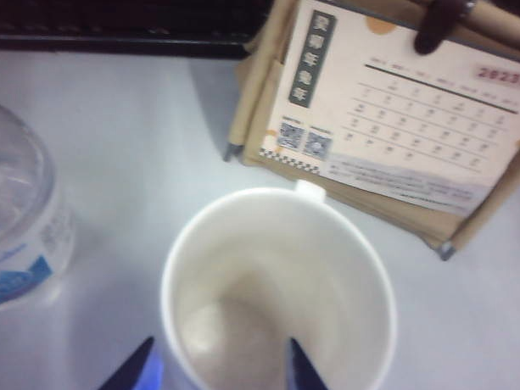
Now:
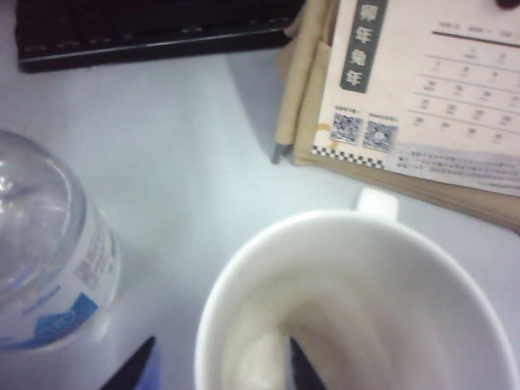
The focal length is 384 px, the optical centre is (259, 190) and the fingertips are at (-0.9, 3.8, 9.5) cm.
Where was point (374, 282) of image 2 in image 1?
[302, 254]
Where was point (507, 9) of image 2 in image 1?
[422, 54]
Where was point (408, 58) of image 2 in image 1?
[344, 83]
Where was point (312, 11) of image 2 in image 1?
[270, 33]
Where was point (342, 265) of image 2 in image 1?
[278, 238]
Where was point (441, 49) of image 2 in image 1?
[370, 79]
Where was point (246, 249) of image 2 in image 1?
[200, 217]
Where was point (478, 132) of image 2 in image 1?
[394, 150]
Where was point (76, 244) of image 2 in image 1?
[44, 208]
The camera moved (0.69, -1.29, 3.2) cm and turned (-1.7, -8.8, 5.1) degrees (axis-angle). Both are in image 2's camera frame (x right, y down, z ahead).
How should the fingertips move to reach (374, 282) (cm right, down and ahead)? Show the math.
In image 1: (302, 254)
Lens distortion: small
Without the rotation = (302, 254) rotated by (1.7, 8.8, -5.1) degrees = (368, 237)
Disparity in y = 237 - 282 = -45 px
Pixels from centre = 237 - 190 = 47 px
Depth = (focal length * move down - pixels from centre * move ahead) / disparity = (384 * (-1.29) - 47 * 3.2) / (-45) = (-495.36 - 150.4) / (-45) = -645.76 / (-45) = 14.4 cm
Right of the camera = (x - centre x) * depth / focal length = (374 - 259) * 14.4 / 384 = 4.3 cm
Down from the camera = (y - centre y) * depth / focal length = (282 - 190) * 14.4 / 384 = 3.4 cm
From the fingertips = (right, down, depth) - fingertips = (4.3, 3.4, 14.4) - (-0.9, 3.8, 9.5) = (5.2, -0.4, 4.9) cm
Between the fingers? no
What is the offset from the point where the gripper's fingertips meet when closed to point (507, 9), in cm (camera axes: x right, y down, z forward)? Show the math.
In image 1: (422, 54)
Lens distortion: small, but the parallax is too slight for a reliable depth
Estimated depth ~ 19.0 cm
Right of the camera = (x - centre x) * depth / focal length = (507 - 259) * 19.0 / 384 = 12.3 cm
Down from the camera = (y - centre y) * depth / focal length = (9 - 190) * 19.0 / 384 = -9.0 cm
From the fingertips = (right, down, depth) - fingertips = (12.3, -9.0, 19.0) - (-0.9, 3.8, 9.5) = (13.2, -12.8, 9.5) cm
Between the fingers? no
